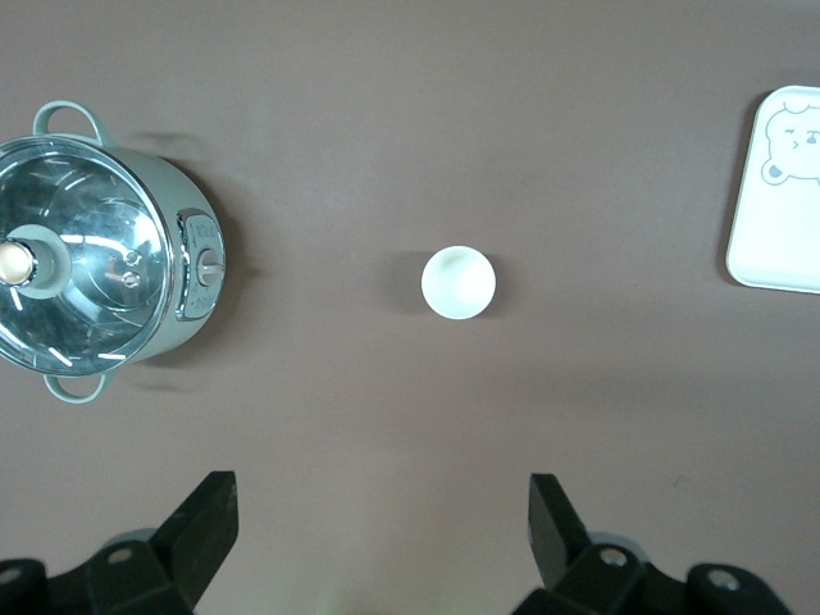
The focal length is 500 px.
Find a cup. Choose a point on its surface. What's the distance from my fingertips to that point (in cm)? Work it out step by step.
Where the fingertips would meet: pixel (382, 500), depth ≈ 16.4 cm
Cup: pixel (459, 276), depth ≈ 53.5 cm
Forward = object depth - fingertip depth = 53.5 - 16.4 = 37.1 cm
Right of the fingertips ≈ 5.9 cm
Down from the fingertips ≈ -10.2 cm
Straight-line distance = sqrt(forward^2 + right^2 + down^2) = sqrt(37.1^2 + 5.9^2 + (-10.2)^2) = 38.9 cm
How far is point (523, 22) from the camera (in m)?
0.556
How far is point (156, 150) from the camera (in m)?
0.605
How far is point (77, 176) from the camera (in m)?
0.515
